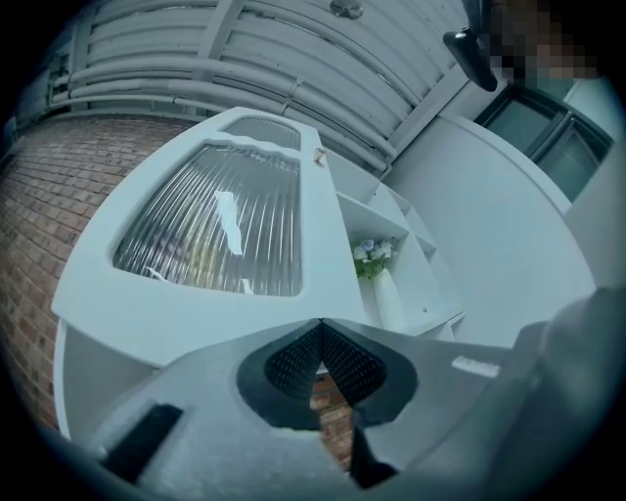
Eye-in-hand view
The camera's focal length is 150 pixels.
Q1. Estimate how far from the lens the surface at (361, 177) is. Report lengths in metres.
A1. Maybe 0.632 metres.

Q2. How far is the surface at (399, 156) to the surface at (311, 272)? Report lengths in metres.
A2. 1.755 metres or so.

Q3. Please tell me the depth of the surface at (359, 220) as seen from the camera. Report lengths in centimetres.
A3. Close to 42.1 centimetres.

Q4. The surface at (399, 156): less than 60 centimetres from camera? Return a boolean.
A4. false

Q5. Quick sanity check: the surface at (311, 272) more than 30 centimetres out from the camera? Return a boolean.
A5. false

